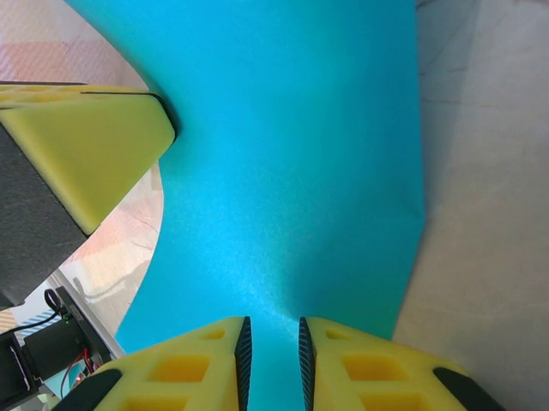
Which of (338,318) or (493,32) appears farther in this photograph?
(338,318)

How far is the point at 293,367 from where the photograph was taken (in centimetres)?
10.4

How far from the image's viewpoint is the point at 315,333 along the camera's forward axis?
7.7cm

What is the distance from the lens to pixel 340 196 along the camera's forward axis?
6.8 centimetres

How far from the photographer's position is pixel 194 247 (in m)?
0.127

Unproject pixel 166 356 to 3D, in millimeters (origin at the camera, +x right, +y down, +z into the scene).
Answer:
(-21, 31, 69)

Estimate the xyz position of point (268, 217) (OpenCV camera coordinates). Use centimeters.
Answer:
(0.0, 0.3, 8.8)

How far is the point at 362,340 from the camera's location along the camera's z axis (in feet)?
0.239

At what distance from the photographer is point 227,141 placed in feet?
0.294

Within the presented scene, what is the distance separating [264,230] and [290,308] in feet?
0.077

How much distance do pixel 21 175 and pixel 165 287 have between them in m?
0.099

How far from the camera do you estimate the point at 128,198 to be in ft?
0.541

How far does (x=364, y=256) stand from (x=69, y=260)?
405mm

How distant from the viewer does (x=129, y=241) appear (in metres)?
0.187

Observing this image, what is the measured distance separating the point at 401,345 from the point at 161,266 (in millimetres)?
119

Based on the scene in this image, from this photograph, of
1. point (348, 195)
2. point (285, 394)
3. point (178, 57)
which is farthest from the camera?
point (285, 394)

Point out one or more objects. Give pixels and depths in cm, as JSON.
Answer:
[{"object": "paper", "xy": [292, 171], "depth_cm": 7.6}]

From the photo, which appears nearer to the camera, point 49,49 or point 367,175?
point 367,175
